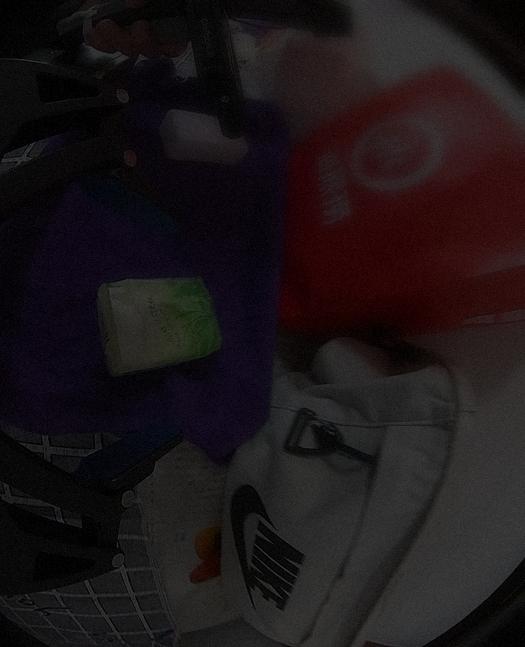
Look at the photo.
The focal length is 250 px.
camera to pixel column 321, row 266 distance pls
Somewhere near 178 mm.
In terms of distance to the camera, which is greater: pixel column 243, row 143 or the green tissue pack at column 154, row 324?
My answer is pixel column 243, row 143.
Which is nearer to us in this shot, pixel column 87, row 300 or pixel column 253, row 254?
That's pixel column 87, row 300.
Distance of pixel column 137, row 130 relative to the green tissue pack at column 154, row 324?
About 193 mm, straight-line.
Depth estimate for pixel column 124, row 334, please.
128 mm from the camera.
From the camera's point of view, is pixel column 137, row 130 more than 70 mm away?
Yes
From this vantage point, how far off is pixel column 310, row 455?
144 mm or so.
